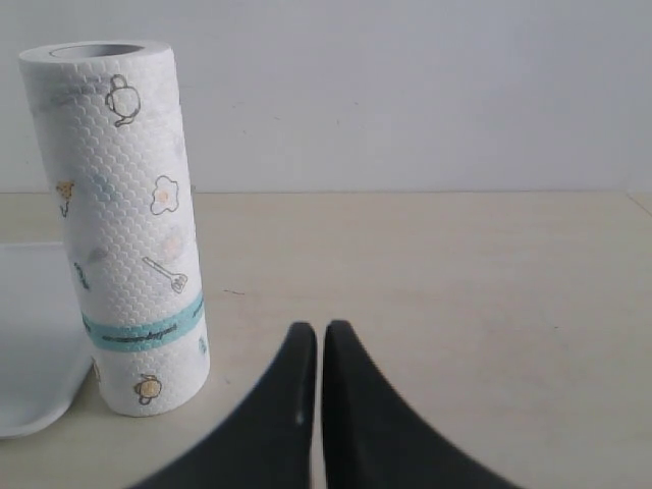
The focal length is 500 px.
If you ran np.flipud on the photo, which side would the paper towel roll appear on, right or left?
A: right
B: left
B
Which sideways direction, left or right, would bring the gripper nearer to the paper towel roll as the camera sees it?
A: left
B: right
A
